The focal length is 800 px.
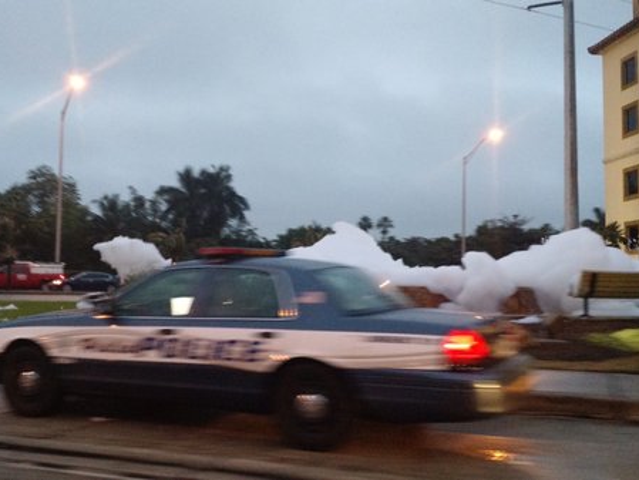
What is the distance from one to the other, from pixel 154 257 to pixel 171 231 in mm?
36256

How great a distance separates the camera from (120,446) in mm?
6353

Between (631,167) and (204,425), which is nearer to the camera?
(204,425)

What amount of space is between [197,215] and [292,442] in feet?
200

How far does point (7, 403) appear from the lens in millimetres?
7451

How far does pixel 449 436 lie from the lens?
267 inches

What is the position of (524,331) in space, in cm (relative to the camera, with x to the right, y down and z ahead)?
(285, 127, 1121)

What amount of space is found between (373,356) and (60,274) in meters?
34.9

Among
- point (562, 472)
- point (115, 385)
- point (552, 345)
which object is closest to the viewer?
point (562, 472)

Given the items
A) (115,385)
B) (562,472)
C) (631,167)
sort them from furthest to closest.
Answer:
1. (631,167)
2. (115,385)
3. (562,472)

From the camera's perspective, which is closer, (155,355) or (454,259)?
(155,355)

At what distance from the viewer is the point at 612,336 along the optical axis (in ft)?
38.4

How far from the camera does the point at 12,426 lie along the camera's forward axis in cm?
700

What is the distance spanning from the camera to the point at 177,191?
217 feet

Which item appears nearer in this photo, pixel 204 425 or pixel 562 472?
pixel 562 472

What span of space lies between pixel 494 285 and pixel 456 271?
862 millimetres

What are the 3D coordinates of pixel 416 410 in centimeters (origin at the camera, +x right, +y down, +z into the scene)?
(69, 122, 572)

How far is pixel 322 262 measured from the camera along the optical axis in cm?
686

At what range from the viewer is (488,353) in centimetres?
580

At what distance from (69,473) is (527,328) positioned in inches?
309

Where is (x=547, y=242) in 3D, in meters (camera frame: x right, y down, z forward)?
(4.16, 0.05, 14.76)

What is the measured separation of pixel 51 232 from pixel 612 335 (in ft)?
154

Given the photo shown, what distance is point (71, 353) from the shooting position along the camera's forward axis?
701 centimetres
